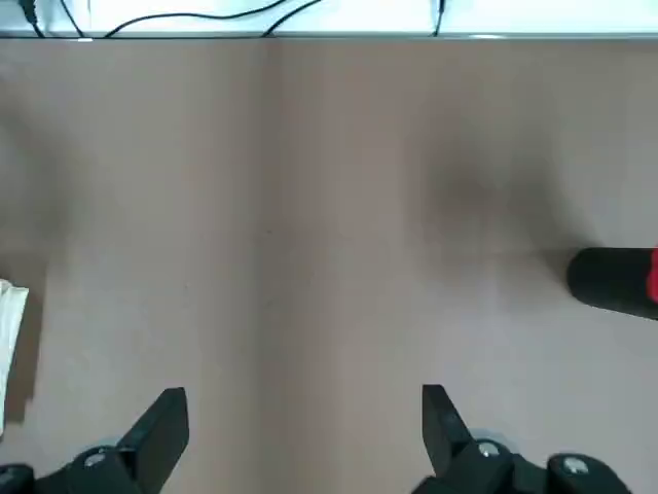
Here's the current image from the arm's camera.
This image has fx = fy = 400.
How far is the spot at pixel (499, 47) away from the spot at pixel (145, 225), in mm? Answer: ~627 millimeters.
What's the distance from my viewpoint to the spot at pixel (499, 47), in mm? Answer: ~634 millimeters.
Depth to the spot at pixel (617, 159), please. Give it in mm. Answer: ~641 millimeters.
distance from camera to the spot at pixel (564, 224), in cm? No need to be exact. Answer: ~64 centimeters.
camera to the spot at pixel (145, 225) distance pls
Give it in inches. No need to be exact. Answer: ~24 inches.
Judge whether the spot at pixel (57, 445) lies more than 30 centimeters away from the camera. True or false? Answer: True.
